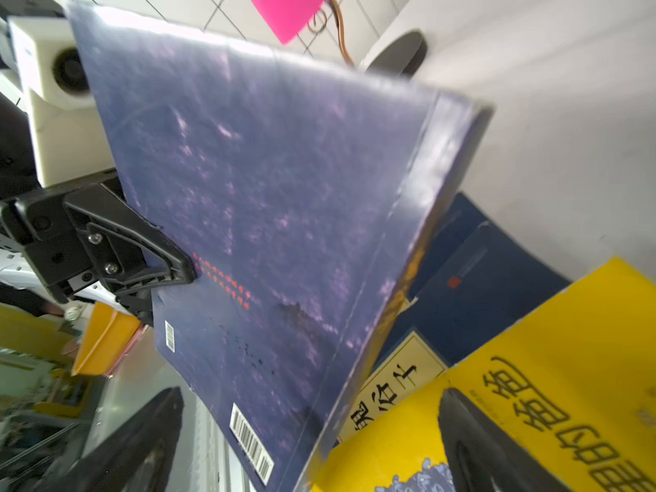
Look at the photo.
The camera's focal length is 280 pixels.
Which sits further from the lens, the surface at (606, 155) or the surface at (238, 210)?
The surface at (606, 155)

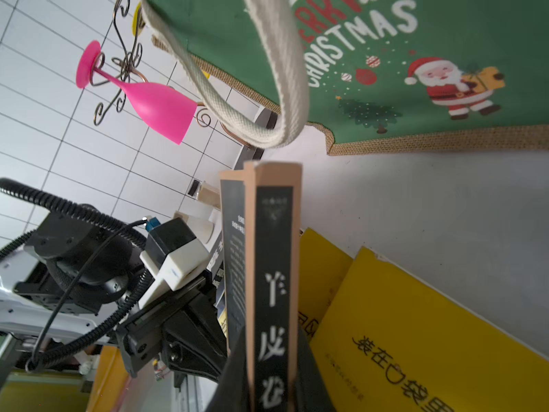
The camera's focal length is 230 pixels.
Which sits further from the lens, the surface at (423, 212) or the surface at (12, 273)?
The surface at (12, 273)

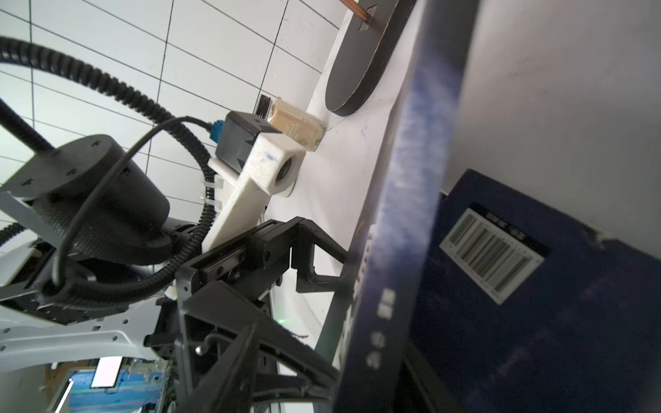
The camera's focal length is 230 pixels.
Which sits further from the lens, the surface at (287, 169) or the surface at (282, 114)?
The surface at (282, 114)

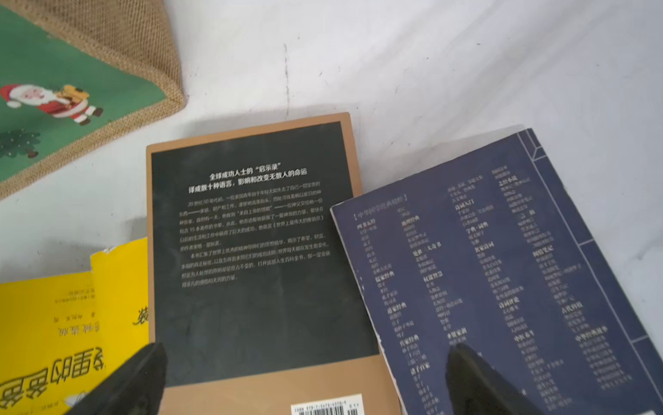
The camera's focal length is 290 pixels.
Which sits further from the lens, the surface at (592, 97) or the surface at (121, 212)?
The surface at (121, 212)

